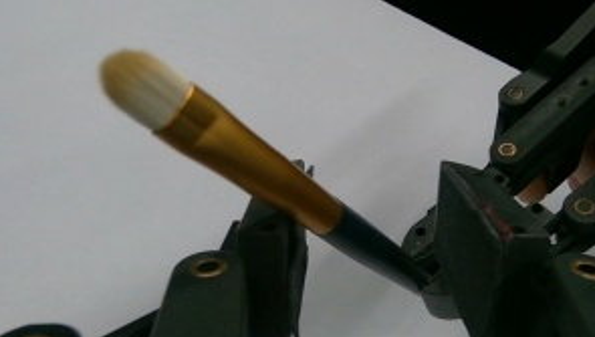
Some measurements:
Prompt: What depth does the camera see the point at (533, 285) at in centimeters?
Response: 6.8

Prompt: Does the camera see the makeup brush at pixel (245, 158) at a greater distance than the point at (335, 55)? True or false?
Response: false

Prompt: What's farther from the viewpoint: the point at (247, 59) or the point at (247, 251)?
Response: point at (247, 59)

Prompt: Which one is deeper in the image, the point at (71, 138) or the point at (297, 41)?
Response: point at (297, 41)

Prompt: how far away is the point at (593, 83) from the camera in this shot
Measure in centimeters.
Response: 12.9

